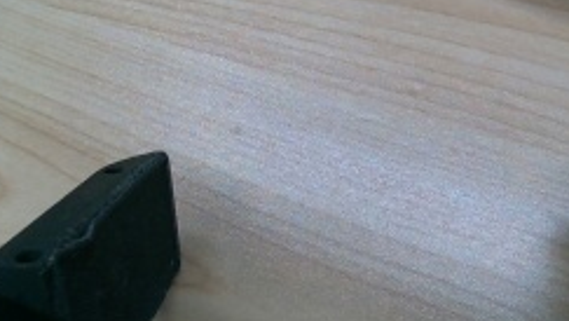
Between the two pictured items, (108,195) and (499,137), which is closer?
(108,195)

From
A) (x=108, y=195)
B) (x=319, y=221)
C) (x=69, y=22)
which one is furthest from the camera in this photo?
(x=69, y=22)

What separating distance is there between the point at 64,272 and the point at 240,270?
0.132ft

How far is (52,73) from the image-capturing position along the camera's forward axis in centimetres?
12.6

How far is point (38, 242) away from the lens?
0.216 ft

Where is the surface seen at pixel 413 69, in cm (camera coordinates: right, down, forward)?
(3.0, -2.1, 11.6)

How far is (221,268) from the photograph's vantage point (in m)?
0.100

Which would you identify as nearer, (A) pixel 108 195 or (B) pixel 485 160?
(A) pixel 108 195

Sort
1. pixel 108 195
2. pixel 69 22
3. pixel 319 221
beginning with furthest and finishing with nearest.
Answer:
pixel 69 22 > pixel 319 221 > pixel 108 195

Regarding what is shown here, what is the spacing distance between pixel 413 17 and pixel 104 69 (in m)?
0.075

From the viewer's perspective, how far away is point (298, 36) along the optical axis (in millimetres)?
124

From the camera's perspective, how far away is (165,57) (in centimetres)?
12.5

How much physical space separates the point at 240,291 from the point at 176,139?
0.037 metres

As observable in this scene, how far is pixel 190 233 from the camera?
0.341ft

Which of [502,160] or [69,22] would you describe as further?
[69,22]

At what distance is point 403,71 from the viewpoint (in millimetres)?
116

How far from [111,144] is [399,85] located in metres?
0.065

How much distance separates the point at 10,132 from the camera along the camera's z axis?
12.0 cm

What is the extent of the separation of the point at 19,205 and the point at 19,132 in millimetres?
18

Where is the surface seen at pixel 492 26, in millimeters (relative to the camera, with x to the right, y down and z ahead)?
(51, -33, 119)

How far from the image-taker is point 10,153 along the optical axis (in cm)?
11.7

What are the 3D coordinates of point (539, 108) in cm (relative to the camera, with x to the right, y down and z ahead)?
(5.7, -1.2, 10.8)
